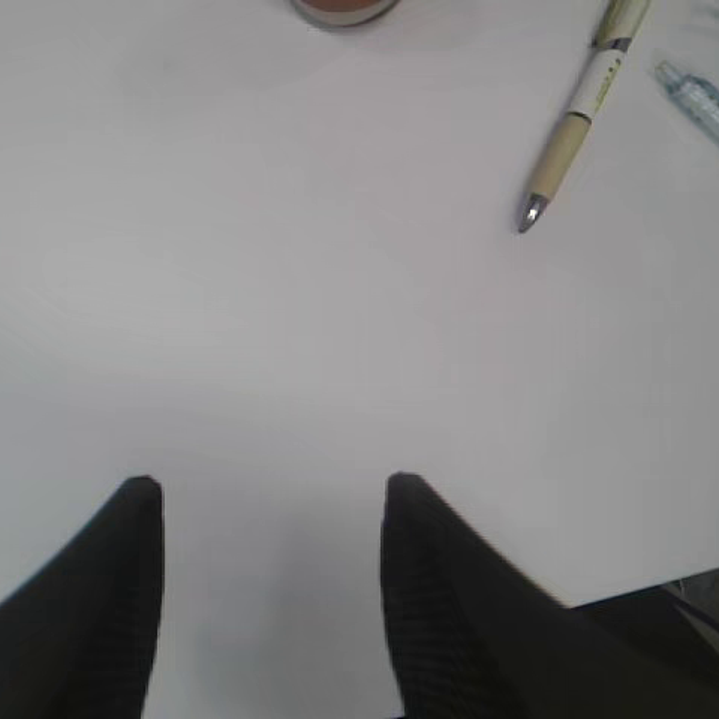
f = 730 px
<question>Report the horizontal and vertical correction that brings the gripper in line with the beige pen. Reply in plain English.</question>
<answer>Needs 114 mm to the right and 20 mm up to point at the beige pen.</answer>
<question>Ignoring left-right and up-down, how far ahead of the fingers along the tool axis is the beige pen? Tell me briefly.</question>
<answer>I'd say 214 mm.</answer>
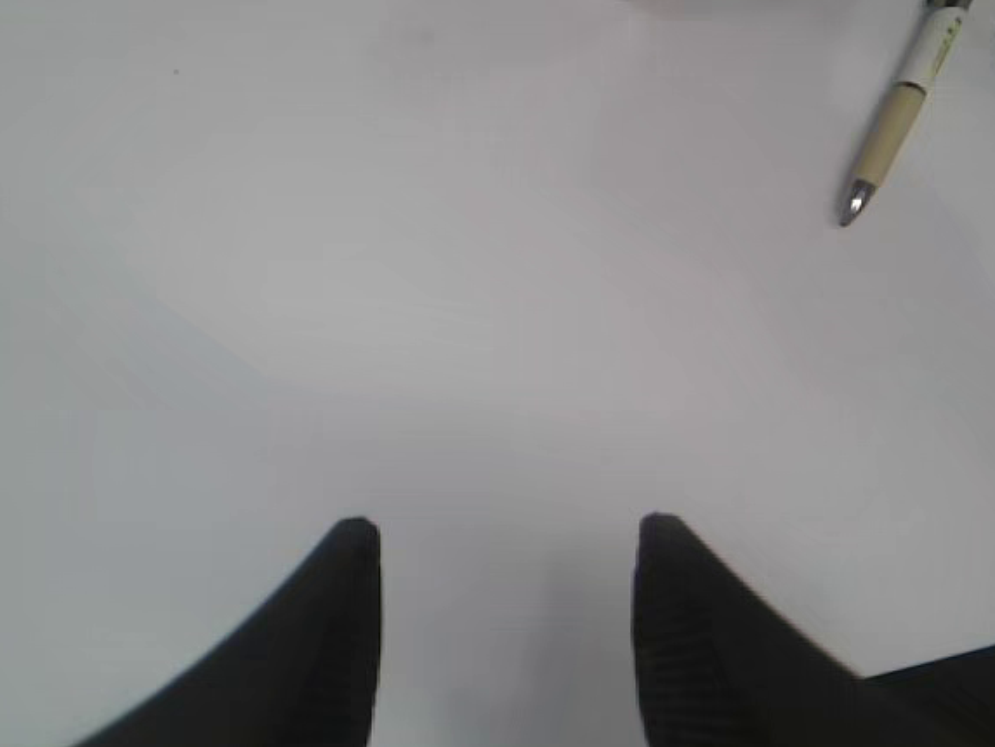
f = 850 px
<question>Report the horizontal and vertical correction that brings the gripper in line with the beige pen. Reply in plain English.</question>
<answer>Needs 159 mm to the right and 76 mm up to point at the beige pen.</answer>
<question>Ignoring left-right and up-down, how far ahead of the fingers along the tool axis is the beige pen? Tell me briefly.</question>
<answer>I'd say 228 mm.</answer>
